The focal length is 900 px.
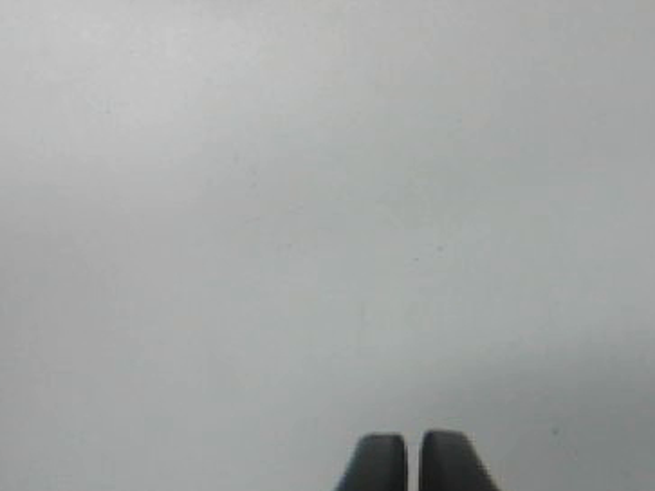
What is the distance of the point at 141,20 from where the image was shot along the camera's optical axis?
26.2 centimetres

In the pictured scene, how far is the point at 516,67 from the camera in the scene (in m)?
0.254

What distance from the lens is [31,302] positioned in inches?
10.52

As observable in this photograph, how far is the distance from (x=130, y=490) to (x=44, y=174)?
94 mm

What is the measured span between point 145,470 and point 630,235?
15.7cm

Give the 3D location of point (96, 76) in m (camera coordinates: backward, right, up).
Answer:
(-0.264, -0.065, 0.048)

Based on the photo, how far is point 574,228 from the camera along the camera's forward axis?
25.5 cm

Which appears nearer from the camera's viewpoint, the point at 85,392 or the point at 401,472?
the point at 401,472

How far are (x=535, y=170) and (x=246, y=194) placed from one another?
0.083m

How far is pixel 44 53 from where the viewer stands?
0.264 meters

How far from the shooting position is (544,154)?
0.836 ft

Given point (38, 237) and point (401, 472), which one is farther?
point (38, 237)

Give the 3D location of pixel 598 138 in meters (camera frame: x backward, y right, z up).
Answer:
(-0.254, 0.078, 0.031)

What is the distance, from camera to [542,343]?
0.845ft

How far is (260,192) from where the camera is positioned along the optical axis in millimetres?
261

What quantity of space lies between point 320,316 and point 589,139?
0.093 meters

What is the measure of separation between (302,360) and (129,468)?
0.059 meters

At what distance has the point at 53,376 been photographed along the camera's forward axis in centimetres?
26.8

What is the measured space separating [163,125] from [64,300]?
5.8 centimetres

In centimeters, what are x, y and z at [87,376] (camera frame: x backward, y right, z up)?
(-26.7, -6.9, -3.8)

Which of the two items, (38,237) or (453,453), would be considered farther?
(38,237)
